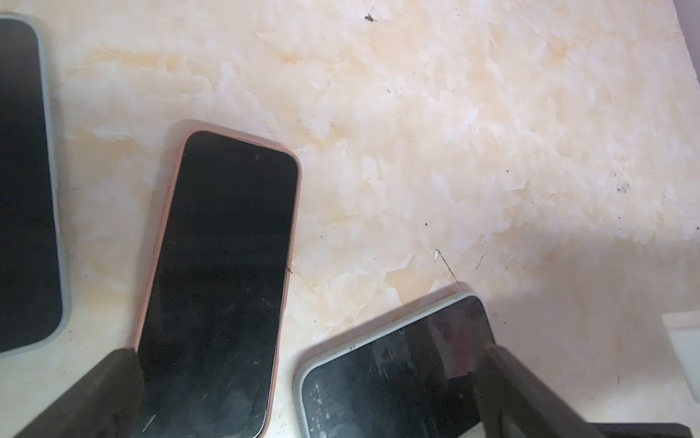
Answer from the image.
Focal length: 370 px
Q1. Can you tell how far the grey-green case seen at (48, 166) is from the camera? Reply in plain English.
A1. That's 16.1 centimetres.

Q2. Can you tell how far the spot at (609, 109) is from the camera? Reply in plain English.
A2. That's 44.6 centimetres.

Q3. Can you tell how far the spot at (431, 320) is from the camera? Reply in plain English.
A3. That's 27.0 centimetres.

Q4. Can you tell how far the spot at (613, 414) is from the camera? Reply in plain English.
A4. That's 36.5 centimetres.

